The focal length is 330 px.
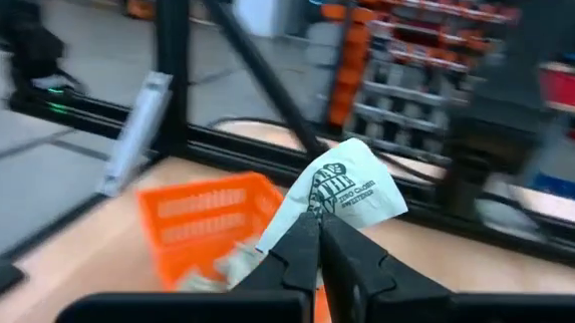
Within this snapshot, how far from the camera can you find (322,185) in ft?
0.387

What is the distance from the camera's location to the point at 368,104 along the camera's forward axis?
2.071 m

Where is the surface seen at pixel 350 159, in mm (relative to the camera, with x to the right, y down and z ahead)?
(24, 0, 121)

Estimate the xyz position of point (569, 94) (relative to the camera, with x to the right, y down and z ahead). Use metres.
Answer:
(1.391, -0.329, 1.602)

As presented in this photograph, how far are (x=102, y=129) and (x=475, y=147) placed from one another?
0.461 metres

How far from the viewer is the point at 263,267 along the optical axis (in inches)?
2.63

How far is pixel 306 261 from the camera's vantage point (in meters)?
0.070

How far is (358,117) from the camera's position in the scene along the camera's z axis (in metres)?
2.112

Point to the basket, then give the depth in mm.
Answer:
(213, 224), 287 mm

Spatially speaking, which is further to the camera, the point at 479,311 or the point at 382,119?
the point at 382,119

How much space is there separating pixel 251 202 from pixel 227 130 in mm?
215

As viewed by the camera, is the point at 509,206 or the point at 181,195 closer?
the point at 181,195

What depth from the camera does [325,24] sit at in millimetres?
2151

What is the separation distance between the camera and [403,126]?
1.987 meters

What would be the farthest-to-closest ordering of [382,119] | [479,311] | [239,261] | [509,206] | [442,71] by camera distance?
[382,119]
[442,71]
[509,206]
[239,261]
[479,311]

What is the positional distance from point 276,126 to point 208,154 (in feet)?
0.507

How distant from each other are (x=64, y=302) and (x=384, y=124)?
1.999 meters

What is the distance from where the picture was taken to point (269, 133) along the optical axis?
50.3 cm
